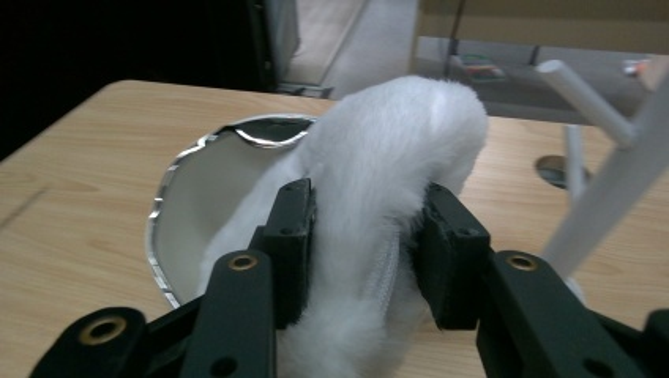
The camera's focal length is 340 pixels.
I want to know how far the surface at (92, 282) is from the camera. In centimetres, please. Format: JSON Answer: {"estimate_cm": 25.0}
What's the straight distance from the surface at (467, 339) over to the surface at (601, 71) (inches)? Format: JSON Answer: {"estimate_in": 85.4}
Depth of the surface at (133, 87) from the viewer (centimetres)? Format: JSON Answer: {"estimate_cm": 45.4}
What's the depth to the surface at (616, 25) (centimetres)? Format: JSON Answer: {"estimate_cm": 118.9}
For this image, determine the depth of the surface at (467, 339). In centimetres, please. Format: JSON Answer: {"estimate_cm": 21.6}
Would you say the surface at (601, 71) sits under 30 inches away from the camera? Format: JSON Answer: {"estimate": false}
